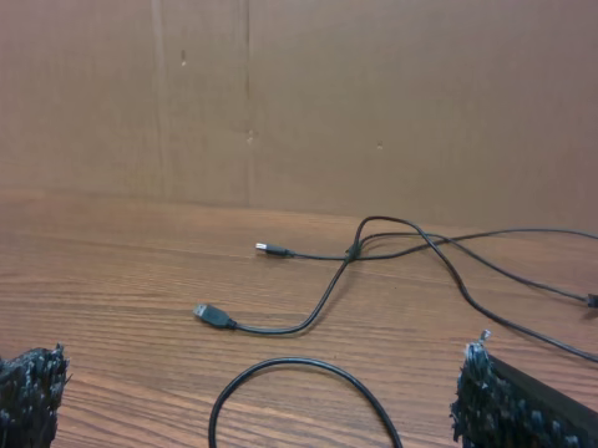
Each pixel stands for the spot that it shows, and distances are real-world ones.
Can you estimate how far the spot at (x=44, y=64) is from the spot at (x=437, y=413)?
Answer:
71.6 cm
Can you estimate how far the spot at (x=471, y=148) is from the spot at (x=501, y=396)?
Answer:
54.5 cm
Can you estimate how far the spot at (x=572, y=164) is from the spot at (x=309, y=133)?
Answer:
35.3 cm
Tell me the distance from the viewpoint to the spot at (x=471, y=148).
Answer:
57.4 cm
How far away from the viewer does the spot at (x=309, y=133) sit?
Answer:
59.7 cm
